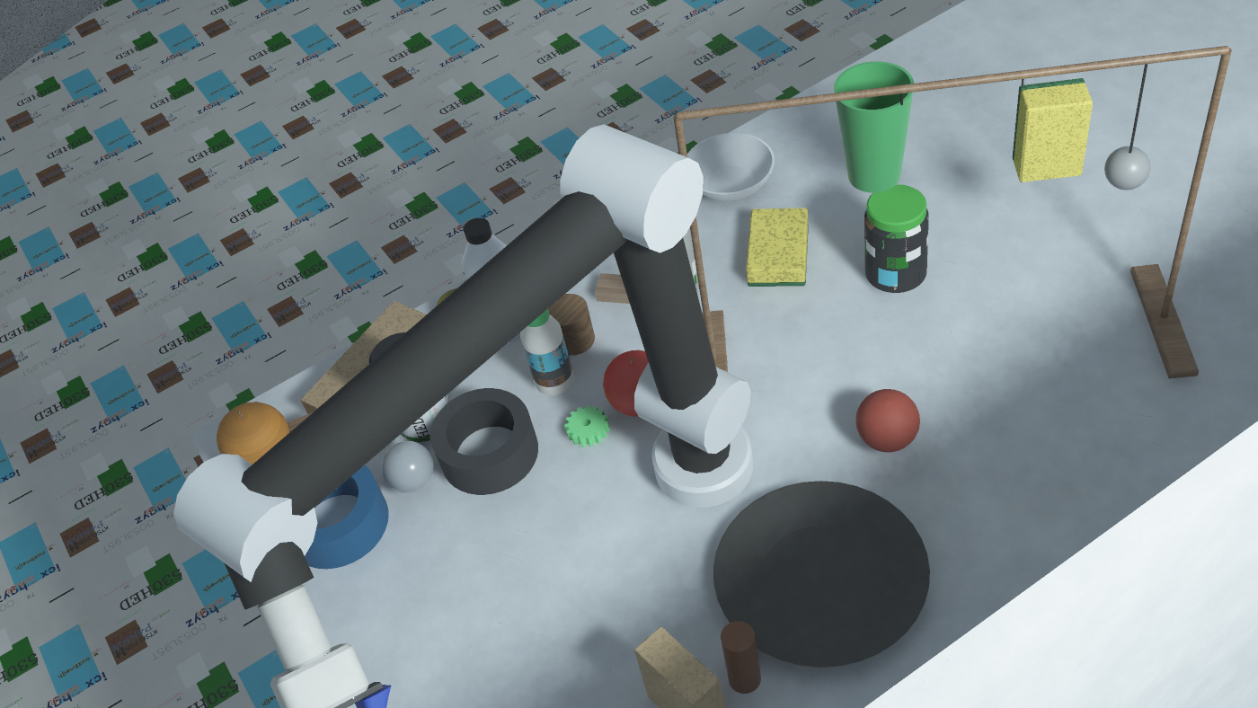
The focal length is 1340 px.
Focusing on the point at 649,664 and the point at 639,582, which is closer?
the point at 649,664

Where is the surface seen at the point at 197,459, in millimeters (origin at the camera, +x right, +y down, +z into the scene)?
(-875, 214, 2709)

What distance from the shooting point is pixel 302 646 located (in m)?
1.118

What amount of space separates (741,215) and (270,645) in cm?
126.9

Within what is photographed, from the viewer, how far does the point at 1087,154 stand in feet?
5.482

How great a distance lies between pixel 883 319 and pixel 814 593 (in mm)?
372

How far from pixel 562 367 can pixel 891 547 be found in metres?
0.422

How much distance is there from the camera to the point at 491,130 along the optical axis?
3.258 metres

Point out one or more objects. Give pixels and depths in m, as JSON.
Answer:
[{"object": "box", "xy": [676, 675], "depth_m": 1.185}]

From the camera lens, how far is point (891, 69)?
1.287m

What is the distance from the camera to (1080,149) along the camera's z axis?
4.084 ft

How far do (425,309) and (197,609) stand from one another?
111.1 centimetres

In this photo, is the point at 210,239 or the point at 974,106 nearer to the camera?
the point at 974,106

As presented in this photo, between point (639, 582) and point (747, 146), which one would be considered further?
point (747, 146)

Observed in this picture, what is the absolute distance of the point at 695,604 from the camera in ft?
4.389

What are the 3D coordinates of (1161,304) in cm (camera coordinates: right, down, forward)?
(59.2, -5.5, 148.5)

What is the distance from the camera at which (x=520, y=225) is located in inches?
119.06

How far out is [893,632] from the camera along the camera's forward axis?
126.8cm
